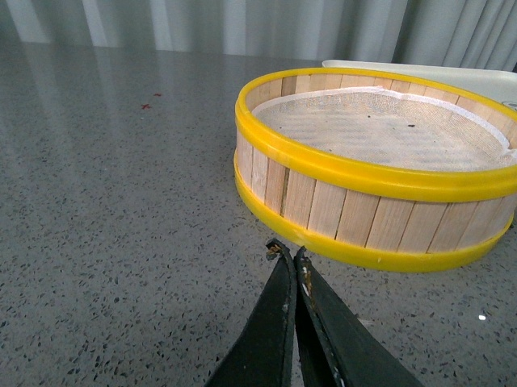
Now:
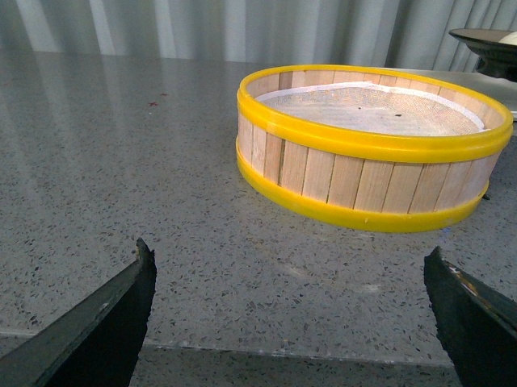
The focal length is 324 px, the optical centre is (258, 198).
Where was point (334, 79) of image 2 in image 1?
[342, 83]
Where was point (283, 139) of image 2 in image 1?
[287, 168]
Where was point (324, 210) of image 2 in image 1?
[332, 246]
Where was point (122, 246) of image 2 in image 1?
[104, 292]
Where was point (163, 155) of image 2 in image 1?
[154, 170]
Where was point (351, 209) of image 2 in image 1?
[363, 247]
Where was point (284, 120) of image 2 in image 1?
[289, 147]
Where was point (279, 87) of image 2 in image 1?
[282, 93]
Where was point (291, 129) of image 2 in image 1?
[296, 157]
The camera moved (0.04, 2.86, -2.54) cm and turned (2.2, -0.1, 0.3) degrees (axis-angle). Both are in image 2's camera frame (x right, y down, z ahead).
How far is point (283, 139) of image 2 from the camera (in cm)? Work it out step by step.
Same point in image 1: (287, 168)
Lens distortion: small
With the camera's turn undone = (287, 168) rotated by (-2.2, 0.1, -0.3) degrees = (287, 180)
Shift in y = 180 - 139 = 41 px
Pixels from centre = 180 - 198 = -18 px
Depth = (focal length * move down - pixels from centre * move ahead) / shift = (324 * 2.86 - (-18) * (-2.54)) / 41 = (926.64 - 45.72) / 41 = 880.92 / 41 = 21.5 cm
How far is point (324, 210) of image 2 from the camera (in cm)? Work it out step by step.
Same point in image 1: (332, 246)
Lens distortion: small
With the camera's turn undone = (332, 246) rotated by (-2.2, 0.1, -0.3) degrees = (333, 258)
Shift in y = 258 - 210 = 48 px
Pixels from centre = 258 - 198 = 60 px
Depth = (focal length * move down - pixels from centre * move ahead) / shift = (324 * 2.86 - 60 * (-2.54)) / 48 = (926.64 - (-152.4)) / 48 = 1079.04 / 48 = 22.5 cm
